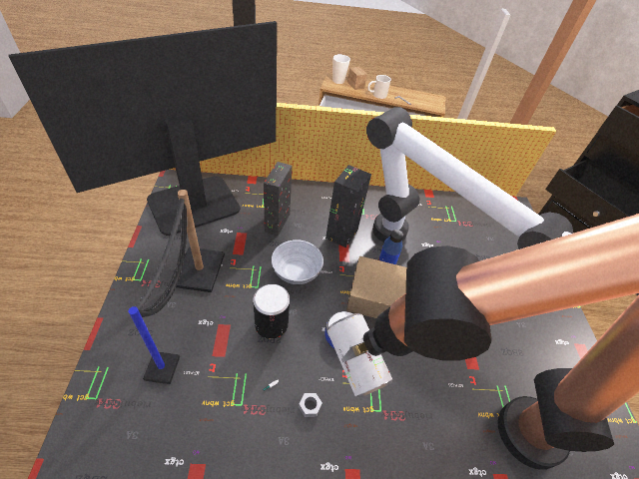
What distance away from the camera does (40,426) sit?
4.720 feet

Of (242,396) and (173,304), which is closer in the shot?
(242,396)

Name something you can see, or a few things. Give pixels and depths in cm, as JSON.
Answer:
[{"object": "nut", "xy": [313, 398], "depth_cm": 77.3}, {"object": "bowl", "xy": [297, 261], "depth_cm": 100.1}, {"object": "monitor", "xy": [158, 110], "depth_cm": 86.1}, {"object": "bottle", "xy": [391, 247], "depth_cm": 93.9}]

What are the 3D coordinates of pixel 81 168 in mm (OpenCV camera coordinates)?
(-520, -156, 863)

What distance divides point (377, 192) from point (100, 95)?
0.762 meters

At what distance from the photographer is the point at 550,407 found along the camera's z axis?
0.653 metres

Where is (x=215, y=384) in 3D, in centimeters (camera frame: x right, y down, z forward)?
(-20.8, 28.9, 78.7)

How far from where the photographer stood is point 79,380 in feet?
2.519

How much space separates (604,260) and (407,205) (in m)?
0.628

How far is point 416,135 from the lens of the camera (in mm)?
874

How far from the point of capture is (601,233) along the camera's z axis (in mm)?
383

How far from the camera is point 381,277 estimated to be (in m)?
0.917

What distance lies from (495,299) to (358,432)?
0.463m

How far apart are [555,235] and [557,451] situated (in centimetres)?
40.0

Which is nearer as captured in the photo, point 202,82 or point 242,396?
point 242,396

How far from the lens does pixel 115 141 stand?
0.860 m

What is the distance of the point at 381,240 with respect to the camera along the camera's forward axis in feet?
3.522

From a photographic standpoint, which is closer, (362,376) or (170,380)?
(362,376)
